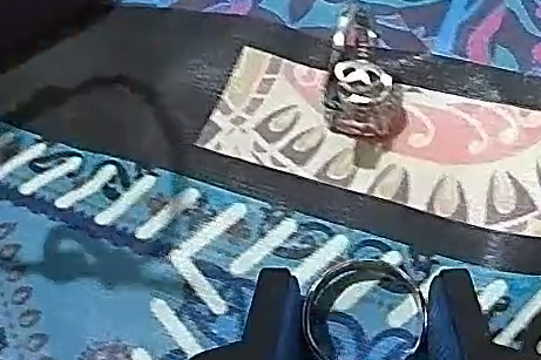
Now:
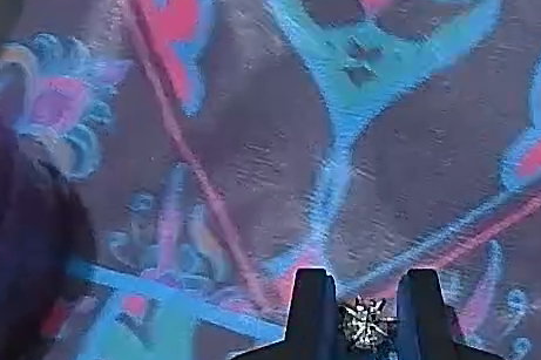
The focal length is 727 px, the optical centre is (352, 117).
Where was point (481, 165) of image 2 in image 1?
out of view
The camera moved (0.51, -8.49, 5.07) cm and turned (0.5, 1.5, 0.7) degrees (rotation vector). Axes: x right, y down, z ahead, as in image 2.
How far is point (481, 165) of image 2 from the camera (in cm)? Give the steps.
Same point in image 1: out of view, so can't triangulate
Estimated depth ≈ 13.5 cm
